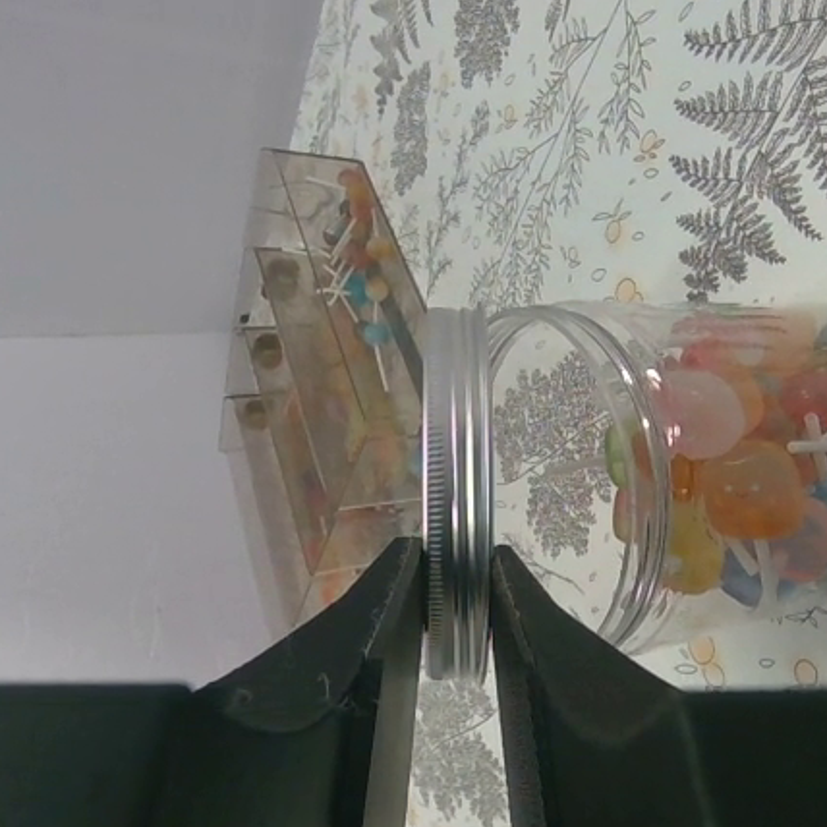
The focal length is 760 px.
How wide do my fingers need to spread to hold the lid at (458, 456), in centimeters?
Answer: approximately 1.2 centimeters
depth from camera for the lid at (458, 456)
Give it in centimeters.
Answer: approximately 13.6 centimeters
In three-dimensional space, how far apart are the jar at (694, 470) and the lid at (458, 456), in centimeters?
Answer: approximately 5.5 centimeters
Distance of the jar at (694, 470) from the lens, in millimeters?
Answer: approximately 159 millimeters
